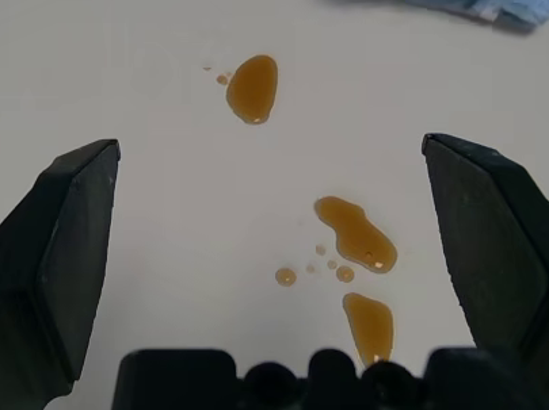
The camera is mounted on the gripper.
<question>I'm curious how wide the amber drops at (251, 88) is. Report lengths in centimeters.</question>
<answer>3.0 cm</answer>
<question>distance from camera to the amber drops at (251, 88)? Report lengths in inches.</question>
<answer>13.1 in</answer>
